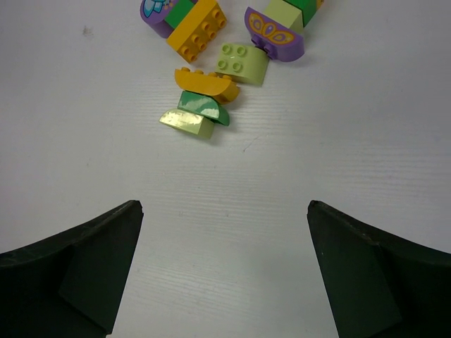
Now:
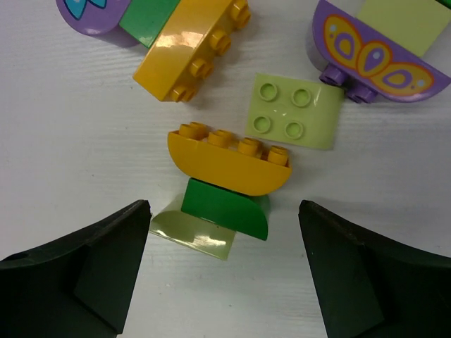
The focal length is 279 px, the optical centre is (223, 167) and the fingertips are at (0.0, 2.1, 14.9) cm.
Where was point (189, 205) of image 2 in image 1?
[182, 104]
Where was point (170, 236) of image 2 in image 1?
[169, 122]
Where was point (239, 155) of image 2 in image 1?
[207, 76]
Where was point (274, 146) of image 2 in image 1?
[226, 75]
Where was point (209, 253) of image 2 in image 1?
[190, 130]
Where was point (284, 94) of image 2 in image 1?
[233, 49]
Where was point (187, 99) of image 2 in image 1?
[191, 59]
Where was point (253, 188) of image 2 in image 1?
[212, 91]
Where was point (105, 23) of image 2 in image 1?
[158, 19]
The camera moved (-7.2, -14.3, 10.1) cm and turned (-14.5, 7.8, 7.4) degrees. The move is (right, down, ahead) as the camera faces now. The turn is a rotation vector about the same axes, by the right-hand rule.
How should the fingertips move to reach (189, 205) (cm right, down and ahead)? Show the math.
In image 1: (182, 104)
Lens distortion: small
Corrected for the turn = (182, 104) rotated by (14.5, -7.8, -7.4) degrees = (122, 29)
Disparity in y = 29 - 205 = -176 px
Pixels from centre = 29 - 167 = -138 px
Depth = (focal length · move down - pixels from centre · move ahead) / disparity = (279 · (-14.3) - (-138) · 10.1) / (-176) = (-3989.7 - (-1393.8)) / (-176) = -2595.9 / (-176) = 14.7 cm
Right of the camera = (x - centre x) · depth / focal length = (189 - 223) · 14.7 / 279 = -1.8 cm
Down from the camera = (y - centre y) · depth / focal length = (205 - 167) · 14.7 / 279 = 2.0 cm
From the fingertips = (right, down, depth) - fingertips = (-1.8, 2.0, 14.7) - (0.0, 2.1, 14.9) = (-1.8, -0.1, -0.2) cm
Between the fingers? yes
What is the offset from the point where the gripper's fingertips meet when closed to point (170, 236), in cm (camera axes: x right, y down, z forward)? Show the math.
In image 1: (169, 122)
Lens distortion: small
Corrected for the turn = (169, 122) rotated by (14.5, -7.8, -7.4) degrees = (111, 53)
Disparity in y = 53 - 236 = -183 px
Pixels from centre = 53 - 167 = -114 px
Depth = (focal length · move down - pixels from centre · move ahead) / disparity = (279 · (-14.3) - (-114) · 10.1) / (-183) = (-3989.7 - (-1151.4)) / (-183) = -2838.3 / (-183) = 15.5 cm
Right of the camera = (x - centre x) · depth / focal length = (170 - 223) · 15.5 / 279 = -2.9 cm
Down from the camera = (y - centre y) · depth / focal length = (236 - 167) · 15.5 / 279 = 3.8 cm
From the fingertips = (right, down, depth) - fingertips = (-2.9, 3.8, 15.5) - (0.0, 2.1, 14.9) = (-2.9, 1.7, 0.6) cm
Between the fingers? maybe
